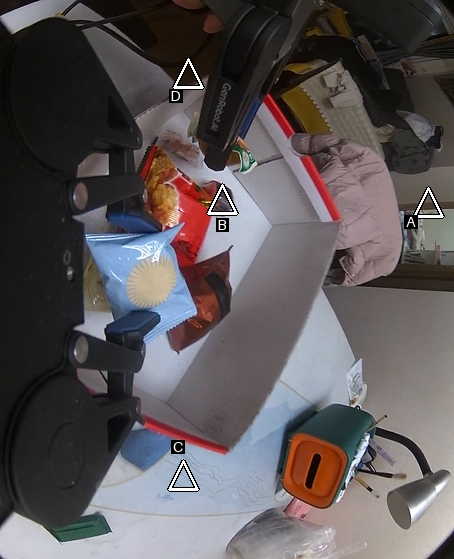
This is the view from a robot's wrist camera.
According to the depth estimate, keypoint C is 0.277 meters from the camera.
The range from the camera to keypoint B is 0.270 meters.
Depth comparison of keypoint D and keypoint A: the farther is keypoint A.
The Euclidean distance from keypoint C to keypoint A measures 2.096 meters.
